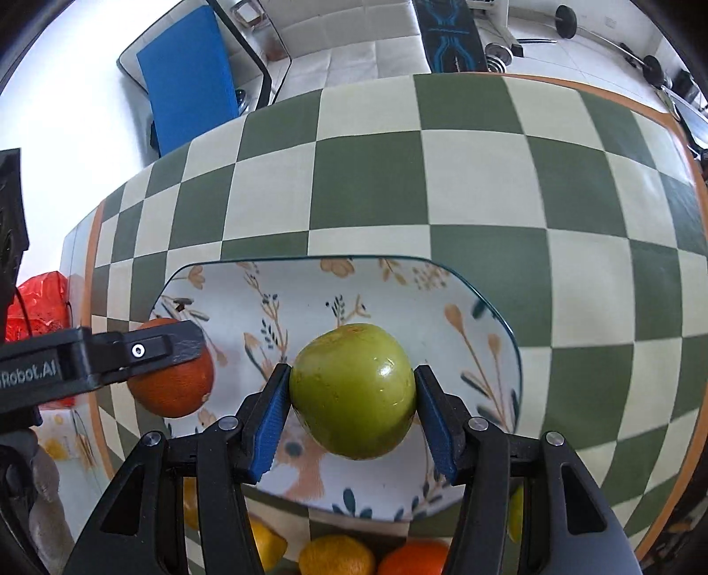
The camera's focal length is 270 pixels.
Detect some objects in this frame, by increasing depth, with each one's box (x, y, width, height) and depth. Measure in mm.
- orange fruit: [127, 318, 87, 100], 110 mm
- white floral tray: [152, 257, 370, 264], 176 mm

